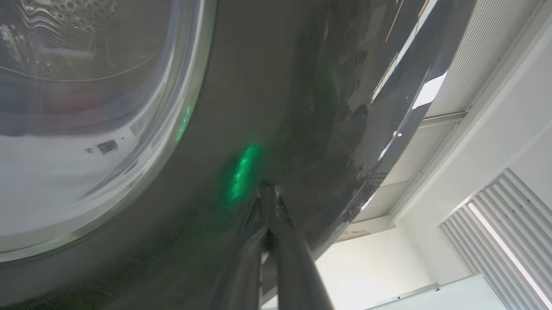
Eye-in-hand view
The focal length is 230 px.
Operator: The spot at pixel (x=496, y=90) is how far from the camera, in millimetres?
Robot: 1756
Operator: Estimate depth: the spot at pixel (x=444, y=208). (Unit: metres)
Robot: 2.366
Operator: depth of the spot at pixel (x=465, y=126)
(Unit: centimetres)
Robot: 203.8
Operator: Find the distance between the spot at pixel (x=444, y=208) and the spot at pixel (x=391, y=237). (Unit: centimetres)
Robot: 90.7
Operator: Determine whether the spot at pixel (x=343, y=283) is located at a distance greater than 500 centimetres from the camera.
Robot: no
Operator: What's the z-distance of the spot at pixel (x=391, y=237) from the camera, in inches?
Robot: 120.4
